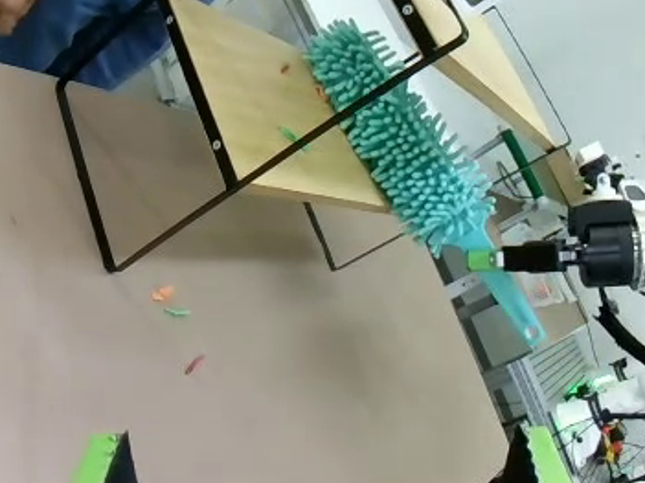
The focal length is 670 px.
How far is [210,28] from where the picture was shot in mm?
573

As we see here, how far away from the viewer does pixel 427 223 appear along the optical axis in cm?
69.7

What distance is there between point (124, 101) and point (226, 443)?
1.232 ft

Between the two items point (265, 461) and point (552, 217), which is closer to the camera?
point (265, 461)

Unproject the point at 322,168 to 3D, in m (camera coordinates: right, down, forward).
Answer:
(0.000, -0.069, 0.627)

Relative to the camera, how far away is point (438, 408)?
3.212ft

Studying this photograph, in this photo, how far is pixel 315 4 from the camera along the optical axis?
1400 mm

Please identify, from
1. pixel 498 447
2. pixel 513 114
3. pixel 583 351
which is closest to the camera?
pixel 513 114

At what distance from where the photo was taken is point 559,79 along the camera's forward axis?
361.1 centimetres

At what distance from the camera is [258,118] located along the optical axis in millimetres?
560

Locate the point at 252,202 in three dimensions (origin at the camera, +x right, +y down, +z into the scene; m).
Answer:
(-0.086, -0.048, 0.818)

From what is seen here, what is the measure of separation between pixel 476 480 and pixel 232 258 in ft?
1.827

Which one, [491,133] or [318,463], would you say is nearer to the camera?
[318,463]

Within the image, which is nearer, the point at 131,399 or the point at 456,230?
the point at 131,399

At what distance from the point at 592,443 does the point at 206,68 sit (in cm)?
188.1

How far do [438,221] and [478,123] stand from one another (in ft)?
5.580

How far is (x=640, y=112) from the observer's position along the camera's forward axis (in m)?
3.344

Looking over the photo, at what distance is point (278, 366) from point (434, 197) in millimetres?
245

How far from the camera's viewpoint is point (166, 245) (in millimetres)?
646

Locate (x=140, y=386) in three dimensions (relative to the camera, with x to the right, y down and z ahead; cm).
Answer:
(-15.2, 12.2, 53.6)

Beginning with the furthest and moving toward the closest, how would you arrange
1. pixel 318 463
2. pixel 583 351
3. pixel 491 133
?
pixel 583 351 > pixel 491 133 > pixel 318 463

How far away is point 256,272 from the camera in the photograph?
753mm

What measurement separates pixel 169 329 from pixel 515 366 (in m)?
1.640
